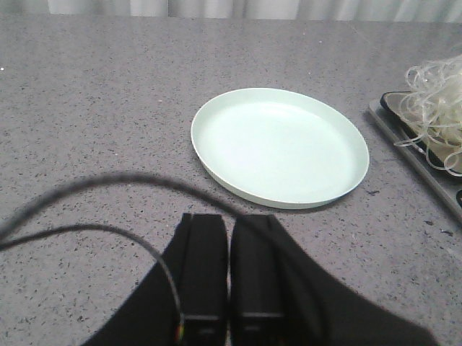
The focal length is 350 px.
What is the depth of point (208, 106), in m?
0.398
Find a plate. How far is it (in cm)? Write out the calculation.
Position in the image: (279, 148)
Edges: (191, 126), (366, 170)
Apparent span = sqrt((366 - 191)**2 + (170 - 126)**2) = 180 px
True span ~ 17.8 cm
Distance from the camera = focal length * true span / apparent span = 350 * 17.8 / 180 = 34.6 cm
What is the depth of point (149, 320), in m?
0.067
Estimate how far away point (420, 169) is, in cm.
36.1
